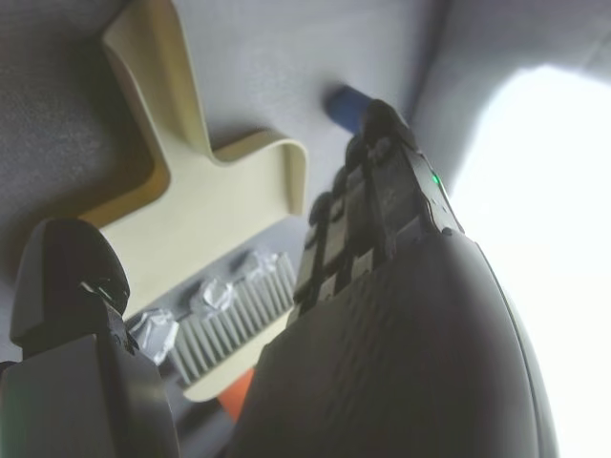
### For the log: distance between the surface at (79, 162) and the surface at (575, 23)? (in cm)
34.3 centimeters.

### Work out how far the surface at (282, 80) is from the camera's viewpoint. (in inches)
8.2 inches.

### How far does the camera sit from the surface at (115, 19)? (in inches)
4.8 inches.

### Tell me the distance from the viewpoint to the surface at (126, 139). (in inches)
6.1 inches.

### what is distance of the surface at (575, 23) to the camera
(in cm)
23.3 centimeters.

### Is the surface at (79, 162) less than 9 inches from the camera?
Yep.

